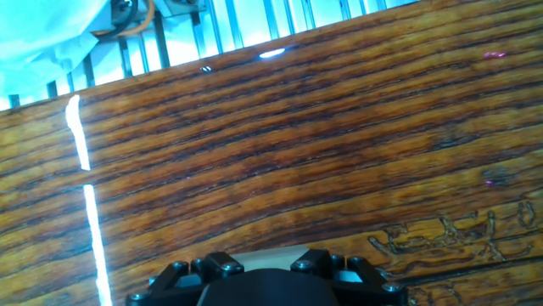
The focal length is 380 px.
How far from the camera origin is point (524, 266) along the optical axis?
39.7 centimetres

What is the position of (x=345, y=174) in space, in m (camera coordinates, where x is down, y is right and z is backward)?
(0.026, 0.075, -0.402)

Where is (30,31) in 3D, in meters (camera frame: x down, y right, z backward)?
(-0.105, -0.218, -0.344)

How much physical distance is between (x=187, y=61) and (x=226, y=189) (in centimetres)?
14.2

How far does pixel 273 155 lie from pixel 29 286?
282mm

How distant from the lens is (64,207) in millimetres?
396

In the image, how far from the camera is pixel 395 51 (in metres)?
0.411

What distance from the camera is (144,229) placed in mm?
396

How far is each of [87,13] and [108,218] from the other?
0.661 feet

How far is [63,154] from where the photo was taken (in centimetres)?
40.0

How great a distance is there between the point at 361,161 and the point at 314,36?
0.465 feet

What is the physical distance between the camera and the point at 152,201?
1.305 feet

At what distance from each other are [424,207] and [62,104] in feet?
1.291

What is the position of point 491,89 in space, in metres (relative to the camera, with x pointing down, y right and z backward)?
(-0.063, 0.231, -0.409)

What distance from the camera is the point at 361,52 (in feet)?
1.348

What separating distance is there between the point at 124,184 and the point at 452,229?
344mm

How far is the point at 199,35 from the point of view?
1.350 feet

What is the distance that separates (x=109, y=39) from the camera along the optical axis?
41.1 centimetres
